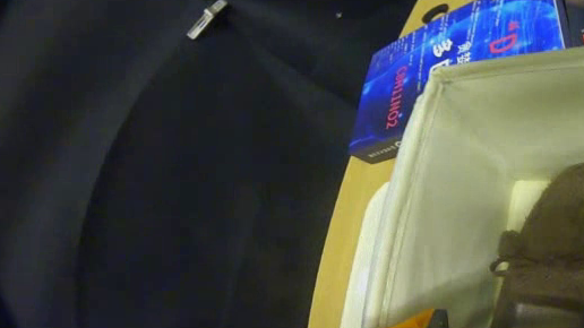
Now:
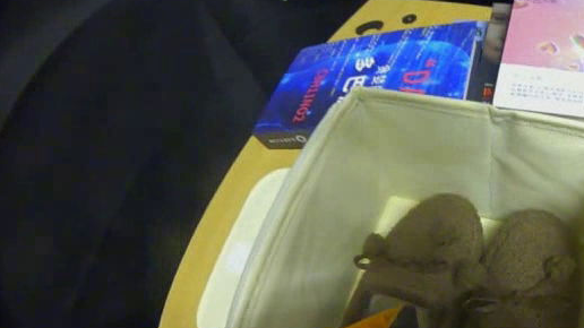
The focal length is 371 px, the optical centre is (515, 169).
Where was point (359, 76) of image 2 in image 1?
[441, 62]
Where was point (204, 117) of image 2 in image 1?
[303, 150]
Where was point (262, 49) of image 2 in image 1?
[337, 70]
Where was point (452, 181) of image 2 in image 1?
[583, 148]
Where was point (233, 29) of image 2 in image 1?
[300, 61]
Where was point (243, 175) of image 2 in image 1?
[353, 200]
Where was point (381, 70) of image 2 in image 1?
[463, 48]
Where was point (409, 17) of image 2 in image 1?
out of view
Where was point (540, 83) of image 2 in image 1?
out of view
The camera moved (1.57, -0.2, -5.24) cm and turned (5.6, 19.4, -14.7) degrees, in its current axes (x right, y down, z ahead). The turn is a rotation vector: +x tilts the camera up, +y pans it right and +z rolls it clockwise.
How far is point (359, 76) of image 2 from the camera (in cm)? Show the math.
In image 1: (441, 62)
Lens distortion: too large to triangulate
Depth by eye ≈ 42.0 cm
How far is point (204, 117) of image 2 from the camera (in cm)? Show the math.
In image 1: (303, 150)
Lens distortion: too large to triangulate
Depth by eye ≈ 62.1 cm
